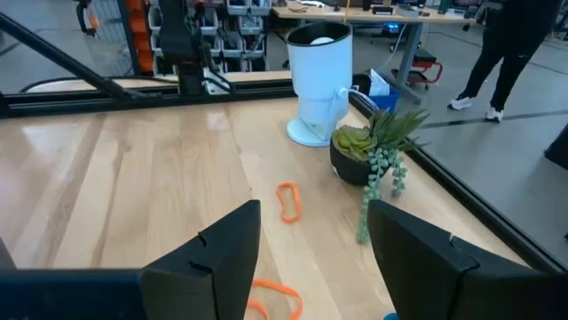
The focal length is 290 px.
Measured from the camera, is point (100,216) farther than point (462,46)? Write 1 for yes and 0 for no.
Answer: 0
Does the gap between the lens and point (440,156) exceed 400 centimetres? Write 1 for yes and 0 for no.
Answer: 0
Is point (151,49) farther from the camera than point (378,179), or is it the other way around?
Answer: Point (151,49).
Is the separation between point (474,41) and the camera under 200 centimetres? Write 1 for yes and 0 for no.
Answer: 0
